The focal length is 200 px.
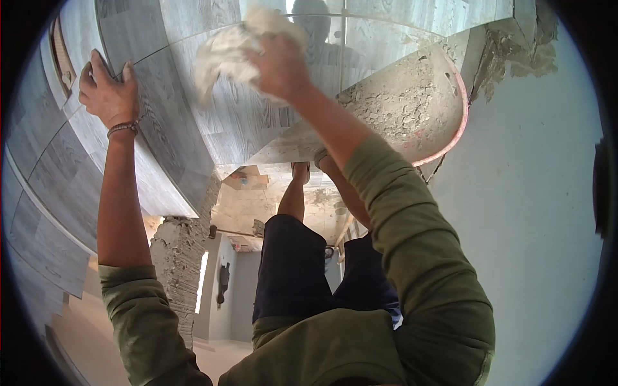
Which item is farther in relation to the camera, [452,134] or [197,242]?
[452,134]

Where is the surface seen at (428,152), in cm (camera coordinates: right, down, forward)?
(44.2, -13.2, 61.0)

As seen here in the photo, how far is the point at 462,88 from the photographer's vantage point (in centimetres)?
40.6

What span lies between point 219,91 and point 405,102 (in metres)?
0.580

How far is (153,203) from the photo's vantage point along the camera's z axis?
0.425m

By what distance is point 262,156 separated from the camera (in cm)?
83.5

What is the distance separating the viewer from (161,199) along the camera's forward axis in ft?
1.325

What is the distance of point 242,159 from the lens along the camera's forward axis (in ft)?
1.889

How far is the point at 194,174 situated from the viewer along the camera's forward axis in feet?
1.507

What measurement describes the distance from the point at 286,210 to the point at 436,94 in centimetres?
72.3

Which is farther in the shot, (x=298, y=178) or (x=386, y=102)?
(x=298, y=178)

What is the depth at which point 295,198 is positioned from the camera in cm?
84.8

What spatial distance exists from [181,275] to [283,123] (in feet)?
1.525

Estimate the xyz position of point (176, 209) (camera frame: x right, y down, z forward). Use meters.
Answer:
(-0.333, 0.052, 0.431)

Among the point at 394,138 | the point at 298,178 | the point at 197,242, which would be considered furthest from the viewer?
the point at 298,178

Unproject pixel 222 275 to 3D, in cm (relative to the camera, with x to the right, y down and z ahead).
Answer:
(-187.7, 195.3, 386.3)

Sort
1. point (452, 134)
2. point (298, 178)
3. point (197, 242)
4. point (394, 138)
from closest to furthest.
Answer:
point (197, 242) < point (452, 134) < point (394, 138) < point (298, 178)

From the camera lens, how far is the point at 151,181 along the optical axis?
0.351 m

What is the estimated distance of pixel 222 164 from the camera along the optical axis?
595mm

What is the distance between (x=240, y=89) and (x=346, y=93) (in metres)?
0.346

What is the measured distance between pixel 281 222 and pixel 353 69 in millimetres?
505

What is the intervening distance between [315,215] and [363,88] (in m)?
3.340
